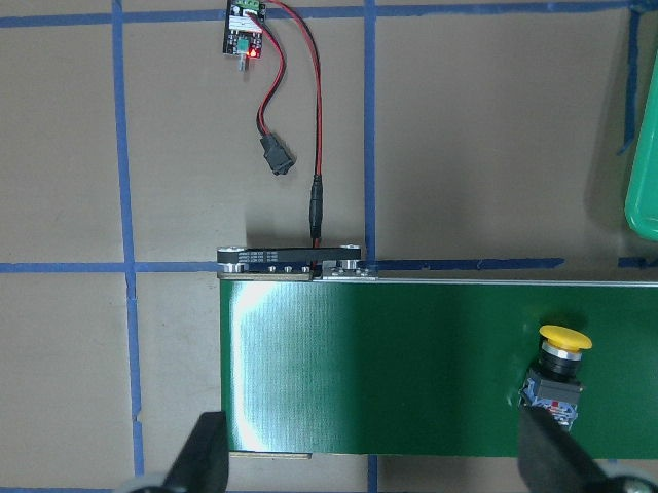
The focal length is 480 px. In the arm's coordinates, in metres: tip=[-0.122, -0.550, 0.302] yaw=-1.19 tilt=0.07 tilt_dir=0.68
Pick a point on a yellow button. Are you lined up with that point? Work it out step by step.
Yellow button: at (568, 339)
Going straight down, the gripper lands at: (355, 304)
Offset right in the picture ~ 0.166 m
Offset up in the picture ~ -0.029 m
Picture right, in the arm's axes = (cos(yaw), sin(yaw)) = (cos(-1.19), sin(-1.19)) = (0.372, -0.928)
Picture up, in the arm's axes = (-sin(yaw), cos(yaw)) = (0.928, 0.372)
Move = offset right * picture right + offset up * picture up = 0.166 * (0.372, -0.928) + (-0.029) * (0.928, 0.372) = (0.035, -0.165) m
Goal = tip + move = (-0.122, -0.550) + (0.035, -0.165) = (-0.087, -0.715) m
Length of the move = sqrt(0.035**2 + (-0.165)**2) = 0.169 m
Lined up (within 0.02 m)? 0.169 >= 0.02, so no
